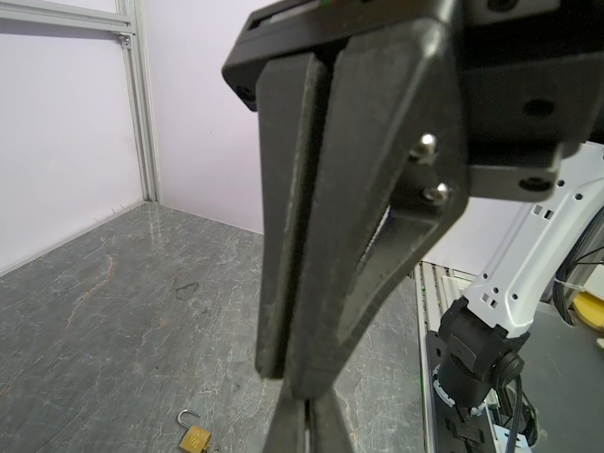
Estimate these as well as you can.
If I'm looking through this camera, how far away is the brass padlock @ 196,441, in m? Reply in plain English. That's 0.329 m.
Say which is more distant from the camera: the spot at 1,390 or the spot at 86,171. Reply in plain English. the spot at 86,171
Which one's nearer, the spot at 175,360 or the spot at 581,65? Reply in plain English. Closer: the spot at 581,65
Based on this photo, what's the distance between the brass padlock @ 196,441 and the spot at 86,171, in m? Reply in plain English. 0.596 m
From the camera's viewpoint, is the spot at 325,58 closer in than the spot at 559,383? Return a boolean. true
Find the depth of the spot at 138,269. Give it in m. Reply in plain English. I'd estimate 0.562 m.
